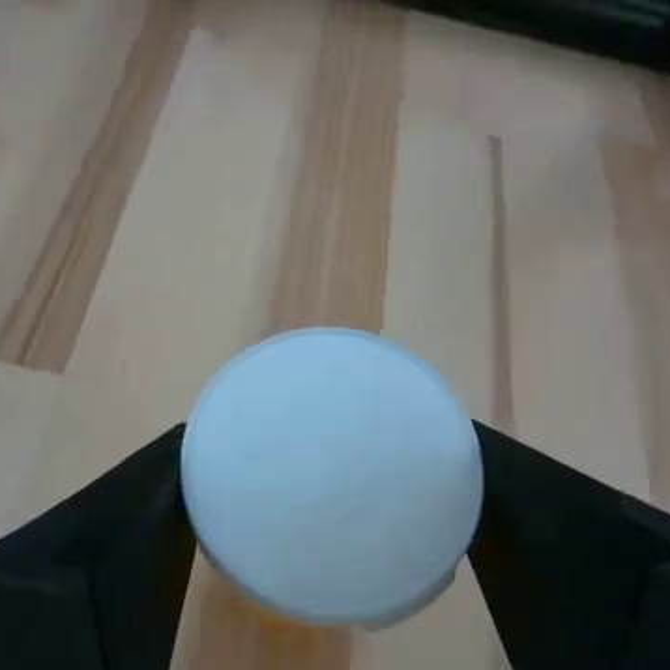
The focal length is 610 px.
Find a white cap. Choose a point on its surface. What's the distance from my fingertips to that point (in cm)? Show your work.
Where the fingertips would meet: at (321, 449), depth ≈ 11.0 cm
White cap: at (332, 480), depth ≈ 9.1 cm
Ahead = object depth - fingertip depth = 9.1 - 11.0 = -1.9 cm
Right of the fingertips ≈ 0.0 cm
Down from the fingertips ≈ 0.1 cm
Total distance = √(ahead² + right² + down²) = √((-1.9)² + 0.0² + 0.1²) = 1.9 cm
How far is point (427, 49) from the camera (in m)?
0.272
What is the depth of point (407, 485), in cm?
9.1
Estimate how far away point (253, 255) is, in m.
0.202
